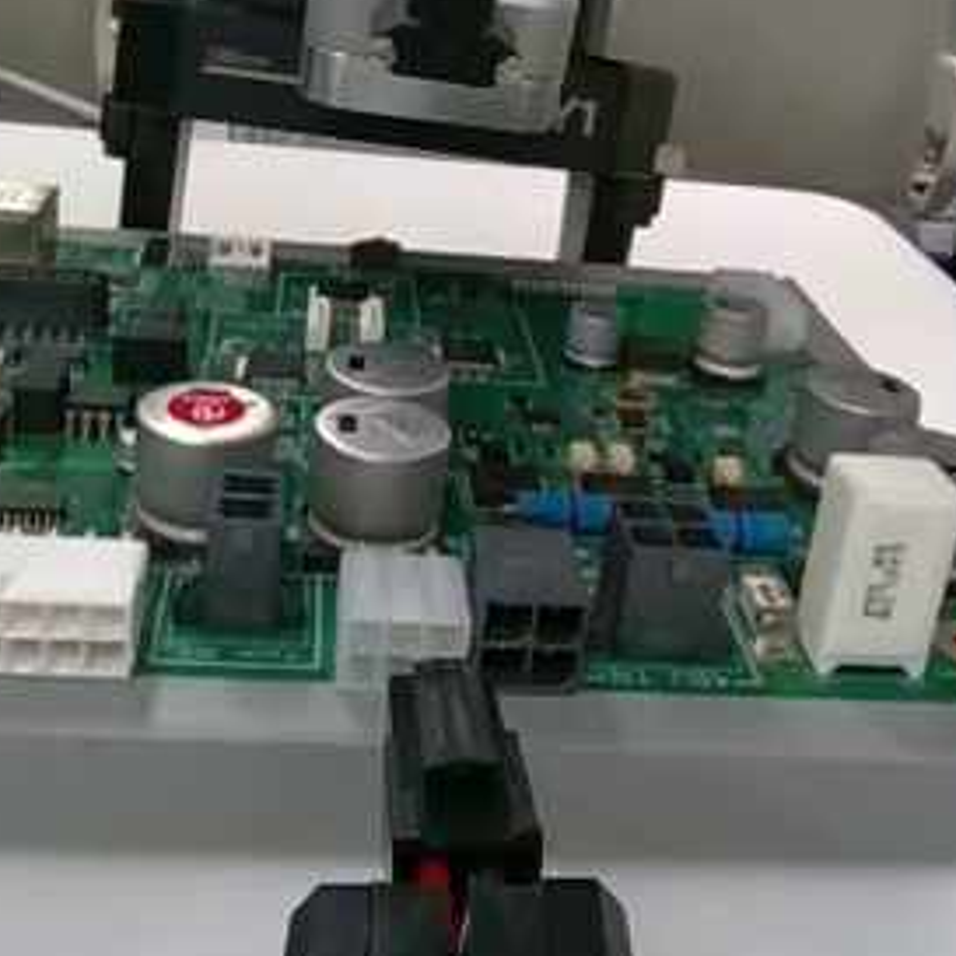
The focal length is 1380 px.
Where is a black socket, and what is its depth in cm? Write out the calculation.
Pixel: (537, 593)
Edges: (530, 527), (530, 688)
Size in the image = 688 − 527 = 161 px
Real size ≈ 2.0 cm
Distance = focal length × real size ÷ size in the image = 1380 × 2.0 ÷ 161 = 17.1 cm
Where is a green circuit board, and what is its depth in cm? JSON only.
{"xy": [12, 414], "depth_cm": 20.7}
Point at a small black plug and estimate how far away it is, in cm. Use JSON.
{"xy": [460, 807], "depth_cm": 11.7}
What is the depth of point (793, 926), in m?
0.166
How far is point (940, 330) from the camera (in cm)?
72.2
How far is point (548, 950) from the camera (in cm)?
9.8
